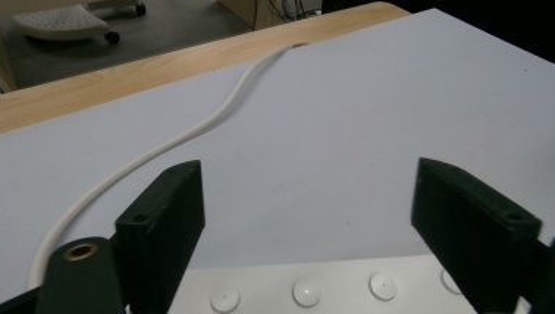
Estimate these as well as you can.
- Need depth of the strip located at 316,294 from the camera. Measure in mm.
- It's roughly 164 mm from the lens.
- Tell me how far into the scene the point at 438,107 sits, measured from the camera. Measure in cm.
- Depth: 33.5 cm.
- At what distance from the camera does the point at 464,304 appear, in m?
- About 0.166 m.
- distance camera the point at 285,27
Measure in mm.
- Maybe 476 mm.
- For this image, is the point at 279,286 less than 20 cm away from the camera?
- Yes
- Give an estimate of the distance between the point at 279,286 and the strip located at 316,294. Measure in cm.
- 1.9 cm or so.
